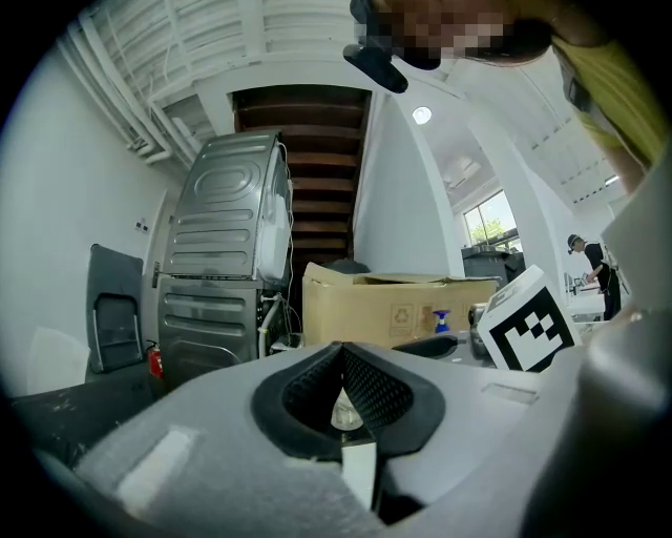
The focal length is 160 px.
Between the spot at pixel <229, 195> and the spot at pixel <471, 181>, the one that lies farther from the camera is the spot at pixel <471, 181>.
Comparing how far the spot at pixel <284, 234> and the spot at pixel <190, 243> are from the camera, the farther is the spot at pixel <284, 234>.
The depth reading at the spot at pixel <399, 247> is 103.8 cm.
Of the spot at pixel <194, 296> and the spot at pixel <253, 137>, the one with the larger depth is the spot at pixel <253, 137>.
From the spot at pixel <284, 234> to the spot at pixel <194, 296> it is 50.3 cm.
